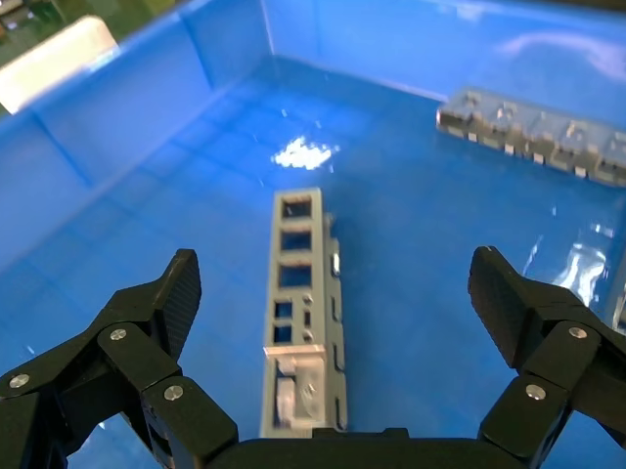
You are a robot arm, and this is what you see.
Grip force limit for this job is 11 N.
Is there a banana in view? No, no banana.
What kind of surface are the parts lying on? They're on the shiny blue floor of a bin with raised sides.
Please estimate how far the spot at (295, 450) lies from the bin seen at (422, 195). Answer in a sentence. It comes to 195 millimetres.
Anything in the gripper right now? No, the fingers are open with nothing between them in contact.
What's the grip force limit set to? 11 N
